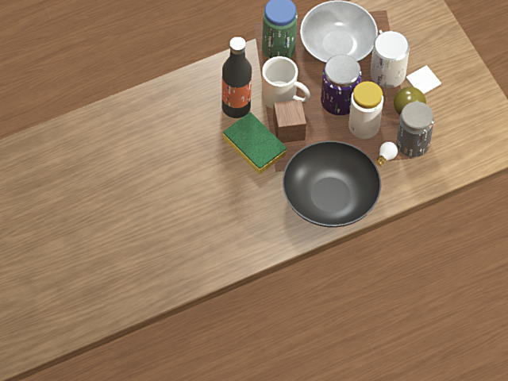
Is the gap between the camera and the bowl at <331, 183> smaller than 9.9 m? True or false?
True.

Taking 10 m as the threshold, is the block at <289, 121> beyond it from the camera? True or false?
False.

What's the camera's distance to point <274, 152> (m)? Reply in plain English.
Point <274, 152> sits about 4.83 m away.

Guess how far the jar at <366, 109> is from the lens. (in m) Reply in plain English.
The camera is 4.79 m from the jar at <366, 109>.

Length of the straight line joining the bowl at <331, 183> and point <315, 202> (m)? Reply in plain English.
That's roughly 0.05 m.

